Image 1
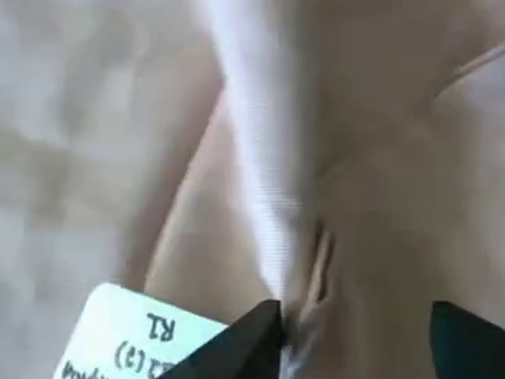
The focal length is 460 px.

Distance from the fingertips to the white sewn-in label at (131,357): 6cm.
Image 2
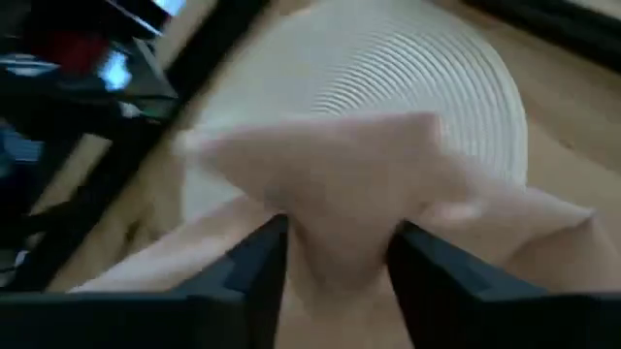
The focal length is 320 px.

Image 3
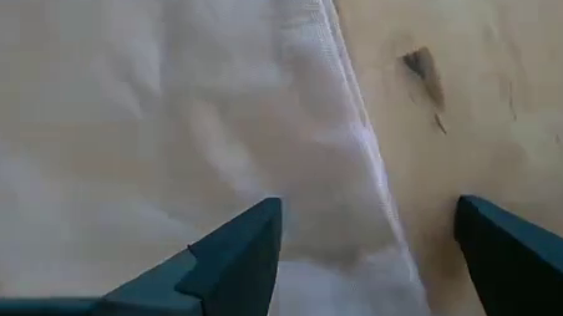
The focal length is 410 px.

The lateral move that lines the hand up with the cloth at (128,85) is 7cm left.
